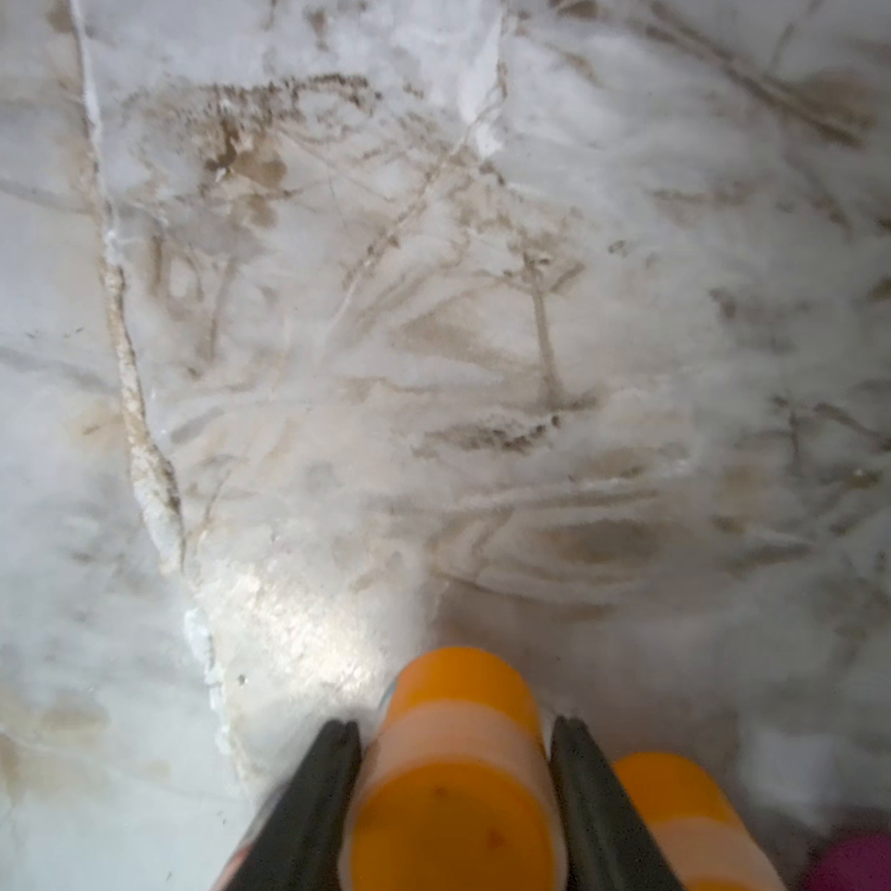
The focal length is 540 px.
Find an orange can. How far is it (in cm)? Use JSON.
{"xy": [480, 759], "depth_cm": 7.3}
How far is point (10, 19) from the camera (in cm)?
12.9
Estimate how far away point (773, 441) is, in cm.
11.8
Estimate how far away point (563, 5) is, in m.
0.120
